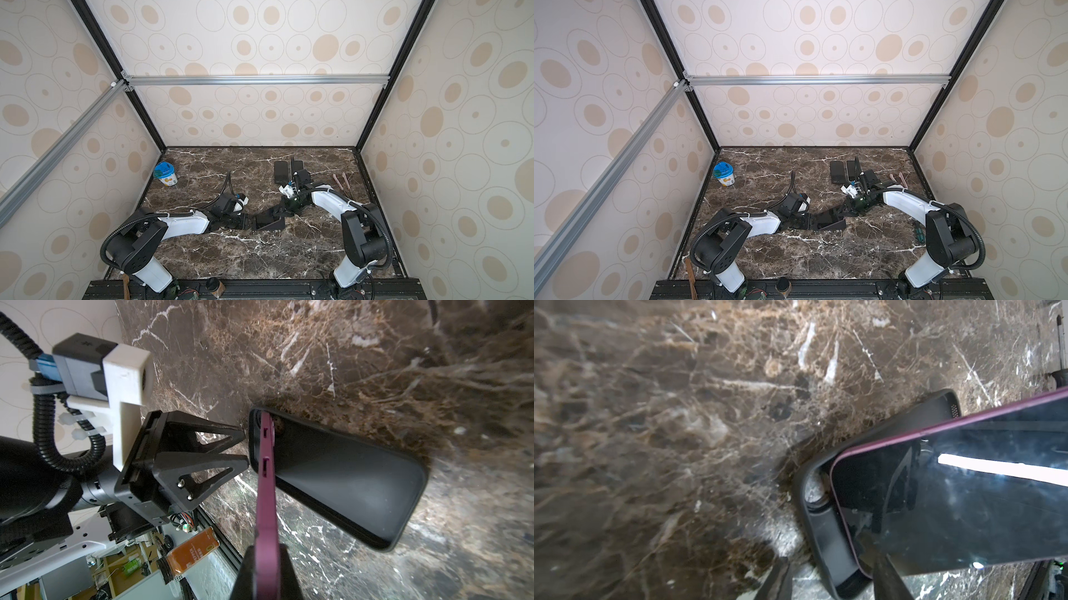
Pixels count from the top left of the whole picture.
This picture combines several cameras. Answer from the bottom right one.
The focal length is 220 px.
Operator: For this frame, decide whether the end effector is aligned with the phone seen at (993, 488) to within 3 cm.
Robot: no
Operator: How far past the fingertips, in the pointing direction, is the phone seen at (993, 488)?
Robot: 1.3 cm
